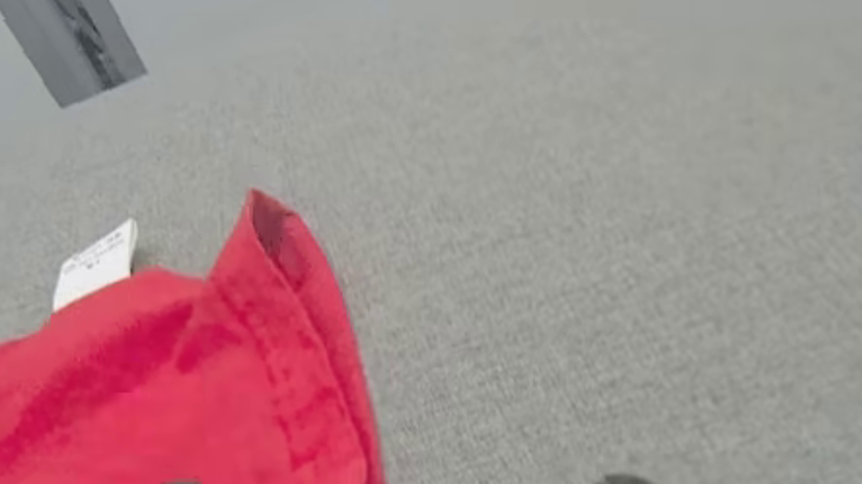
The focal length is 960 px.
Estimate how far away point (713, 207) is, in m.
0.24
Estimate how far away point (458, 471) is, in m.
0.20
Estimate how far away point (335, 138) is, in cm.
31.6
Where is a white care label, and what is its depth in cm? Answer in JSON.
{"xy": [100, 265], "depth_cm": 28.4}
